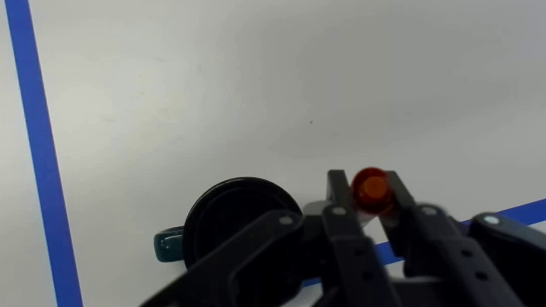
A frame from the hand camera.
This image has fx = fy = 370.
farther-by the spot at x=380, y=172 vs the spot at x=325, y=231:
4 cm
farther of the spot at x=364, y=150 and the spot at x=375, y=194:
the spot at x=364, y=150
depth of the spot at x=518, y=95:
43 cm
3D dist the spot at x=325, y=231 to the spot at x=342, y=11:
37 cm
the spot at x=65, y=56 depth from viewpoint:
42 cm
depth reading for the spot at x=342, y=11:
43 cm
